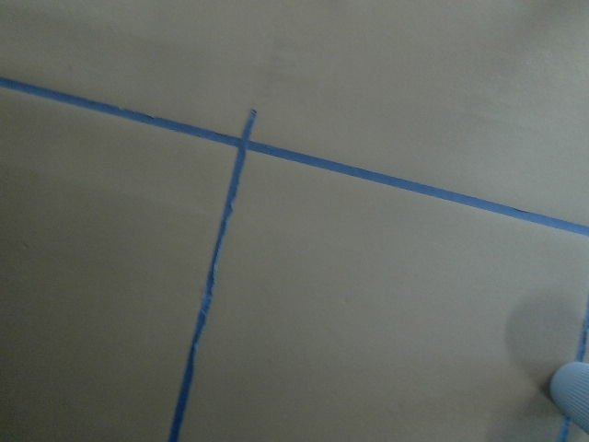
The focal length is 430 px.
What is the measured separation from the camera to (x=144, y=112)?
0.450 metres

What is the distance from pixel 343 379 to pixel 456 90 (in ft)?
1.082

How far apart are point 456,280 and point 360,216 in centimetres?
12.2

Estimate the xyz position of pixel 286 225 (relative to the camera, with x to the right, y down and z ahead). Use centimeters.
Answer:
(-0.9, 0.2, 45.1)

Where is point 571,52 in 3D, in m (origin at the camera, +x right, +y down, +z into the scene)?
(0.301, -0.186, 0.464)

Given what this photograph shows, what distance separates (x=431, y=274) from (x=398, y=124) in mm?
163

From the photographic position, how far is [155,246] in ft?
1.464

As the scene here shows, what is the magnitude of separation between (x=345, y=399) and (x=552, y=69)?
0.418 m

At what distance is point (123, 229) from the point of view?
44.6cm

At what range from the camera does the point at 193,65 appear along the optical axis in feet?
1.487

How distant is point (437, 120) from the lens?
45.8cm

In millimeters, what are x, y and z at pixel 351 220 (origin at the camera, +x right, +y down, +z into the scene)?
(59, -3, 453)

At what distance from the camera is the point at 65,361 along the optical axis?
1.444ft

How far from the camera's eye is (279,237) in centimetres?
45.0

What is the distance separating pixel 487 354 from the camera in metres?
0.451

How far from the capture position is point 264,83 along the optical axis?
455mm

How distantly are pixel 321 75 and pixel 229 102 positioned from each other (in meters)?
0.102

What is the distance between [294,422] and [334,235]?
0.650 feet
